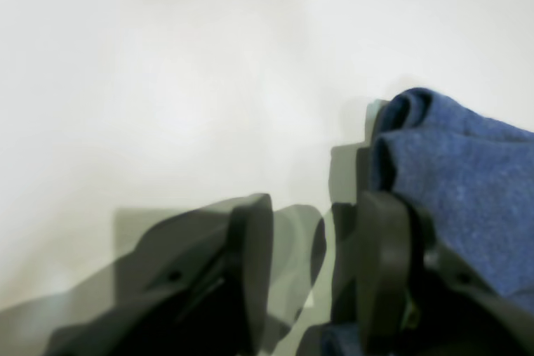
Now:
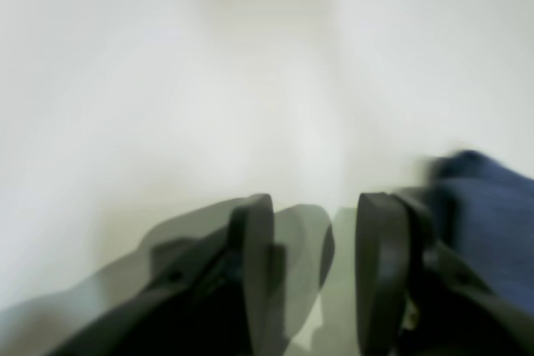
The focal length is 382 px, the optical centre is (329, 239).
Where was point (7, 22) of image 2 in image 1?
out of view
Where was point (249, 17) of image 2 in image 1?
out of view
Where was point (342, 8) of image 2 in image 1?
out of view
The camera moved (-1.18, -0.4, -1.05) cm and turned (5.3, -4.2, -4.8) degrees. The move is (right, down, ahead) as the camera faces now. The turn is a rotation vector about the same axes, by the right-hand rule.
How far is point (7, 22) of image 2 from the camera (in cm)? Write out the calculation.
In image 1: out of view, so can't triangulate
Estimated depth ≈ 9.5 cm
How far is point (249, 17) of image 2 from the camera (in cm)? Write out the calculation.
In image 1: out of view, so can't triangulate
Estimated depth ≈ 11.9 cm
